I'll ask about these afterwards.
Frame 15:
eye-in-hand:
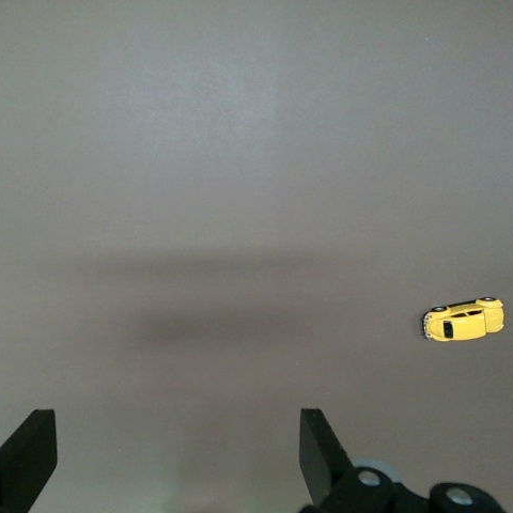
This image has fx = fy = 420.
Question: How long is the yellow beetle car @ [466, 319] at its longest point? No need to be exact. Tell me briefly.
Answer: It comes to about 0.11m.

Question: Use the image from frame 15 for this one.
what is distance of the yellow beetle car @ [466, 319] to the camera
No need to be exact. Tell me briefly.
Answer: It's roughly 0.56m from the lens.

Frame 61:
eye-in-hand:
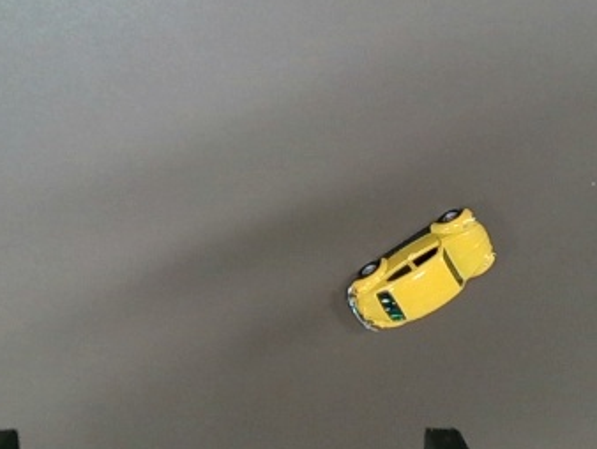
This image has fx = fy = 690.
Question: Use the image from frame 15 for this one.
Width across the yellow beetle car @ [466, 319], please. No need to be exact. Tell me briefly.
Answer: That'd be about 0.05m.

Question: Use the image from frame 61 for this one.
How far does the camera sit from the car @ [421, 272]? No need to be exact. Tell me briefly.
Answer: It's about 0.46m away.

